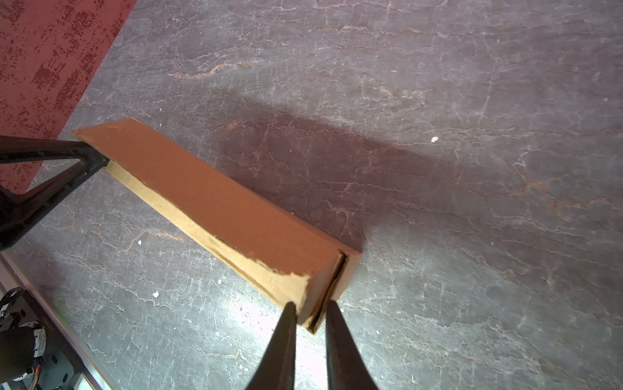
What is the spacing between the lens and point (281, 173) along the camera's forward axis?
0.946ft

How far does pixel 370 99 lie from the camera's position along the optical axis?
0.908 feet

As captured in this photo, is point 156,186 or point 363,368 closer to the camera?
point 363,368

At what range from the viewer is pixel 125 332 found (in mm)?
300

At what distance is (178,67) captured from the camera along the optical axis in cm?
39.5

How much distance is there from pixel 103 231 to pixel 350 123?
41.9 cm

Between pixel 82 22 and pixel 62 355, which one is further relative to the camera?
pixel 82 22

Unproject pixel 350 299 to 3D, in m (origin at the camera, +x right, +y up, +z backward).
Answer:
(0.046, -0.109, -0.232)

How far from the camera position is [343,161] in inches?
10.57

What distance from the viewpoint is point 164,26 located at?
1.428 ft

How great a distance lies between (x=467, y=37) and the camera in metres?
0.260

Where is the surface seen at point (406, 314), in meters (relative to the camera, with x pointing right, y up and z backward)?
(0.098, -0.115, -0.215)

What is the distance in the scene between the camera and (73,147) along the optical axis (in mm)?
159

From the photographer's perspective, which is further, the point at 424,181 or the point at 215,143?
the point at 215,143

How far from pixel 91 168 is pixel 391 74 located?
31.7cm

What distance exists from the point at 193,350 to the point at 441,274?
296 mm

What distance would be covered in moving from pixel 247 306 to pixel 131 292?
18.8 cm
